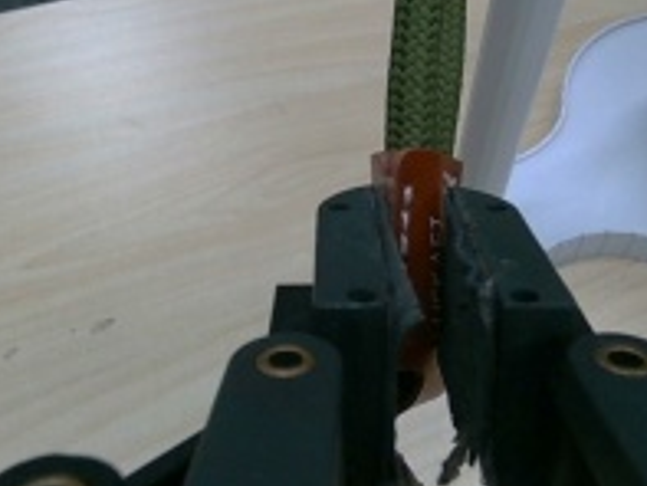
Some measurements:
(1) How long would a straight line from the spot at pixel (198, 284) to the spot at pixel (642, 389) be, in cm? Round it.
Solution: roughly 23 cm
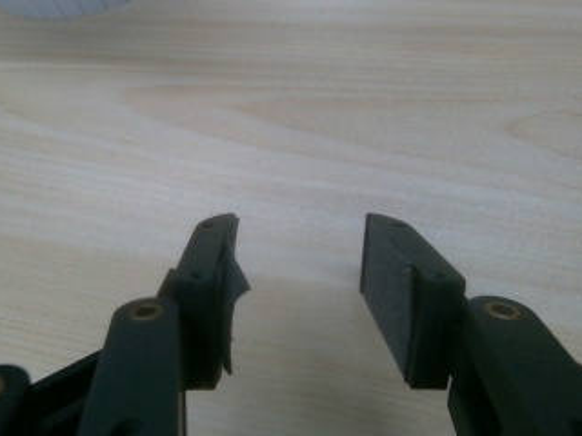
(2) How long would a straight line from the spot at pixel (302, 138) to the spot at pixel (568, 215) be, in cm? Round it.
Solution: roughly 9 cm
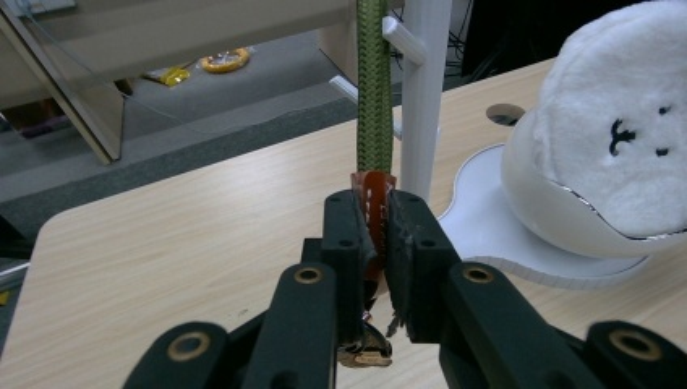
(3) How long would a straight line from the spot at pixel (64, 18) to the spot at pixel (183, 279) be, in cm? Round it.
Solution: roughly 139 cm
